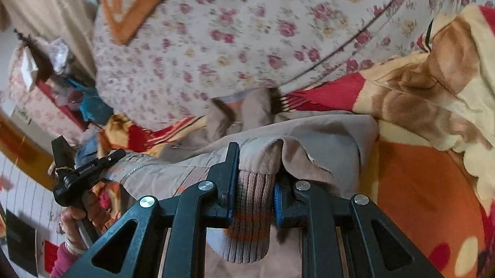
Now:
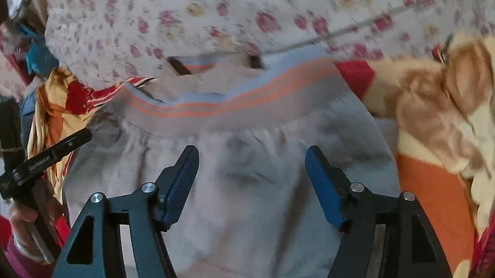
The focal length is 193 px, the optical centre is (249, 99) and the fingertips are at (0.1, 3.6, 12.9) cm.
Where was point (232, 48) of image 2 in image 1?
[256, 85]
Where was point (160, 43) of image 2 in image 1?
[204, 88]
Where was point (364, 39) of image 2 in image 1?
[351, 54]
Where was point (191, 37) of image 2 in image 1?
[226, 82]
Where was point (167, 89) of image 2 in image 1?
[214, 122]
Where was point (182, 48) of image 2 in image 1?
[220, 90]
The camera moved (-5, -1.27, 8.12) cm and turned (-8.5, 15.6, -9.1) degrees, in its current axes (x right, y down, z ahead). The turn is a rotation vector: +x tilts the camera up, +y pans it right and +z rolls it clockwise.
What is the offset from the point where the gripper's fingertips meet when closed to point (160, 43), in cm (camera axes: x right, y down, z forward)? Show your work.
Match in image 1: (204, 88)
Lens distortion: too large to triangulate
Estimated depth ≈ 29.3 cm
Right of the camera ≈ -15.0 cm
Down from the camera ≈ -9.6 cm
Offset = (right, down, depth) - fingertips = (-15.0, -9.6, 29.3) - (0.1, 3.6, 12.9) = (-15.1, -13.2, 16.4) cm
Between the fingers? no
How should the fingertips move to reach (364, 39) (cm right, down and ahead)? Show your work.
Match in image 1: (351, 54)
Lens distortion: too large to triangulate
Estimated depth ≈ 20.3 cm
Right of the camera ≈ 14.6 cm
Down from the camera ≈ -7.7 cm
Offset = (right, down, depth) - fingertips = (14.6, -7.7, 20.3) - (0.1, 3.6, 12.9) = (14.5, -11.3, 7.4) cm
Between the fingers? no
